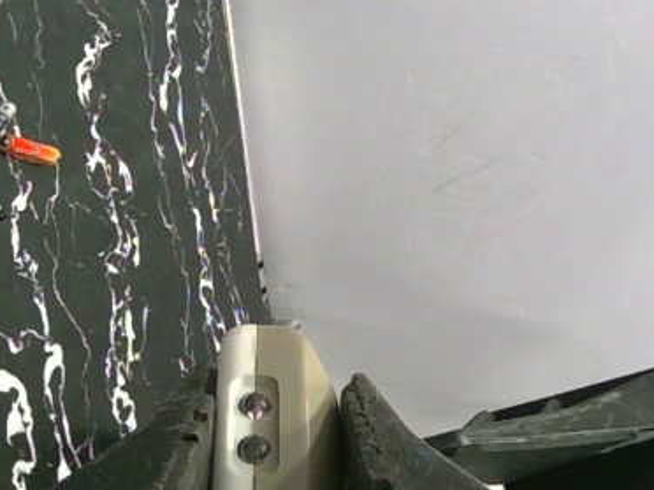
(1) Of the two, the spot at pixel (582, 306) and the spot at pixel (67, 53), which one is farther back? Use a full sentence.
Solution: Of the spot at pixel (582, 306) and the spot at pixel (67, 53), the more distant from the viewpoint is the spot at pixel (582, 306).
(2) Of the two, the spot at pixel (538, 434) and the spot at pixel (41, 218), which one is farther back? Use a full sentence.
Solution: Of the spot at pixel (538, 434) and the spot at pixel (41, 218), the more distant from the viewpoint is the spot at pixel (41, 218).
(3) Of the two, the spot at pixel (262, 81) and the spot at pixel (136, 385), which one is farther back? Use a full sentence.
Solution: Of the spot at pixel (262, 81) and the spot at pixel (136, 385), the more distant from the viewpoint is the spot at pixel (262, 81).
